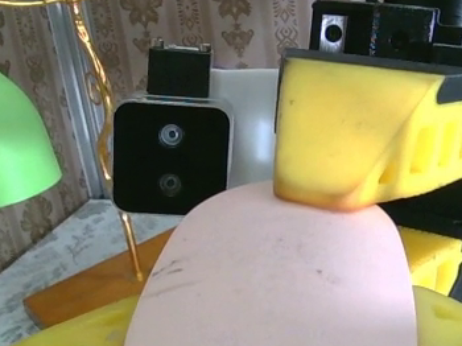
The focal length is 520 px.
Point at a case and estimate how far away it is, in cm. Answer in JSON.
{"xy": [271, 305], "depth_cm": 6.9}
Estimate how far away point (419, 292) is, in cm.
8.3
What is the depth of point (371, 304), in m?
0.070
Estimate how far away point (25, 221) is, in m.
0.700
